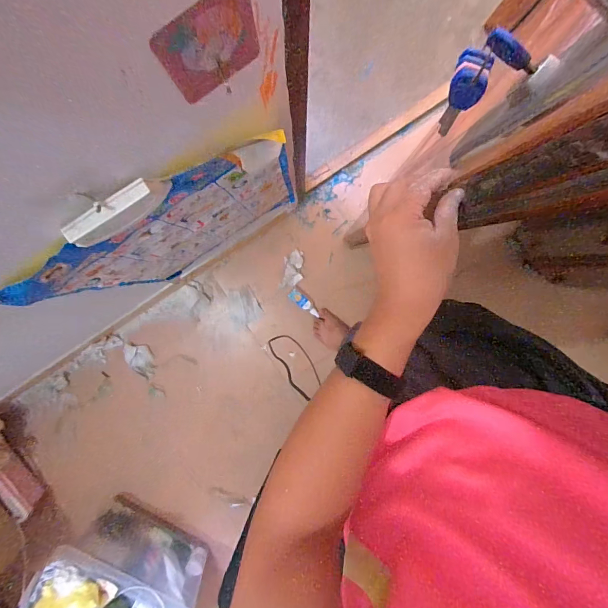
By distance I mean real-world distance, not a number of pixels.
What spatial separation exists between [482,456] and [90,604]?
1.295m

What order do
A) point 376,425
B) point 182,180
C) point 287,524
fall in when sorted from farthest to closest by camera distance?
1. point 182,180
2. point 376,425
3. point 287,524

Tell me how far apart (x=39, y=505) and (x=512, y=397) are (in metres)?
1.859

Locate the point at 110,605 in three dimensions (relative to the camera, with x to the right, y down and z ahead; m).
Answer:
(-0.590, 0.922, 1.030)

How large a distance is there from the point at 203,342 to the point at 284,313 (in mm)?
353

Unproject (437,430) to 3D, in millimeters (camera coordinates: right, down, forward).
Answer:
(131, 124, 331)

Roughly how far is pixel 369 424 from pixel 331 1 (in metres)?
1.351

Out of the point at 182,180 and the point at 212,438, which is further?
the point at 212,438

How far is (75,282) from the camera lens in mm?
506

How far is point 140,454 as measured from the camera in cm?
153.2

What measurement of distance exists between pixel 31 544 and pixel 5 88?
1902 millimetres

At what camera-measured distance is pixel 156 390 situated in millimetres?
1379

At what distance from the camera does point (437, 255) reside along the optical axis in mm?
282

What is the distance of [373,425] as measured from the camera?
31.2 centimetres

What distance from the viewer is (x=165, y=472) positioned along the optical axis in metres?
1.509

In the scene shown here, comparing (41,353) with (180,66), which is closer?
(180,66)

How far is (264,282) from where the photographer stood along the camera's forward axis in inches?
49.50

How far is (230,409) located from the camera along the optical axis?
4.557ft

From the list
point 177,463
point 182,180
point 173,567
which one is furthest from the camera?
point 177,463

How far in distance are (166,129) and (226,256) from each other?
90.6 cm

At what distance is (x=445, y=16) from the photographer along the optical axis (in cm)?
115.3

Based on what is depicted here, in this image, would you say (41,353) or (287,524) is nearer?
(287,524)

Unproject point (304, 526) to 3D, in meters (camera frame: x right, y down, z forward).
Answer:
(0.000, 0.179, 0.270)
